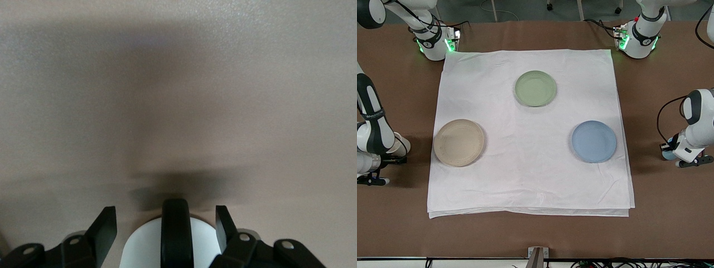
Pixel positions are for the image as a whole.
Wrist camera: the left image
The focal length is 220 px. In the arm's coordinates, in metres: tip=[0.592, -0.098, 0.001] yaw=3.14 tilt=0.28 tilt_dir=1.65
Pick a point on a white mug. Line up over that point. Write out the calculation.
White mug: at (140, 245)
Where the gripper would land: (166, 204)
Error right in the image ≈ -0.019 m
Error up in the image ≈ -0.015 m
Image right, in the arm's axes = (cos(yaw), sin(yaw)) = (cos(3.14), sin(3.14)) = (-1.000, 0.002)
Image up, in the arm's axes = (-sin(yaw), cos(yaw)) = (-0.002, -1.000)
Move = error right * image right + error up * image up = -0.019 * (-1.000, 0.002) + (-0.015) * (-0.002, -1.000) = (0.019, 0.015) m
New position = tip + move = (0.592, -0.098) + (0.019, 0.015) = (0.611, -0.083) m
Length of the move = sqrt(0.019^2 + 0.015^2) = 0.024 m
Lined up already (within 0.02 m)? 0.024 >= 0.02, so no
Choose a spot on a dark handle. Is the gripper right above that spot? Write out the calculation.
Dark handle: at (177, 234)
Where the gripper would land: (166, 204)
Error right in the image ≈ 0.008 m
Error up in the image ≈ 0.021 m, after correcting for the viewing angle (in raw pixels, the point is below the landing spot)
Image right, in the arm's axes = (cos(yaw), sin(yaw)) = (cos(3.14), sin(3.14)) = (-1.000, 0.002)
Image up, in the arm's axes = (-sin(yaw), cos(yaw)) = (-0.002, -1.000)
Move = error right * image right + error up * image up = 0.008 * (-1.000, 0.002) + 0.021 * (-0.002, -1.000) = (-0.008, -0.021) m
New position = tip + move = (0.592, -0.098) + (-0.008, -0.021) = (0.584, -0.119) m
Length of the move = sqrt((-0.008)^2 + (-0.021)^2) = 0.022 m
Lined up (within 0.02 m)? 0.022 >= 0.02, so no
